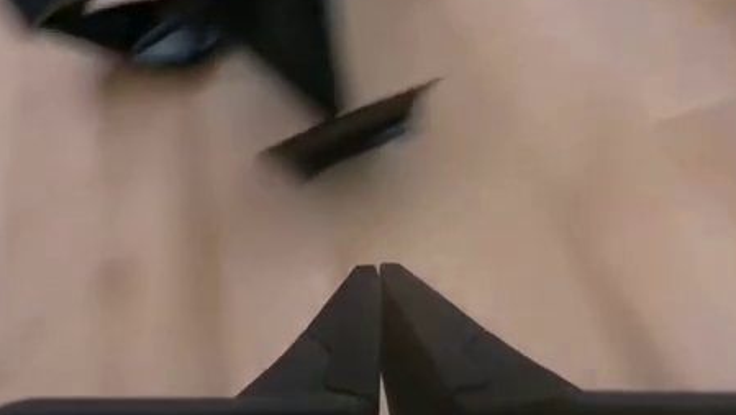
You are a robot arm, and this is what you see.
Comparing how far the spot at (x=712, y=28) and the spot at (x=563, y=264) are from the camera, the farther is the spot at (x=712, y=28).
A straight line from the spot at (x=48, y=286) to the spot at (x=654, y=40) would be 28.6 cm long.
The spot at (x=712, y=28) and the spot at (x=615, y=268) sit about 13.4 cm from each other.
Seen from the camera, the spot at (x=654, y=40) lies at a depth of 25.0 cm.
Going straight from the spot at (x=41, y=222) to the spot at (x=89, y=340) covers 6.4 cm.
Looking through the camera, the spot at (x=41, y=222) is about 22.4 cm away.
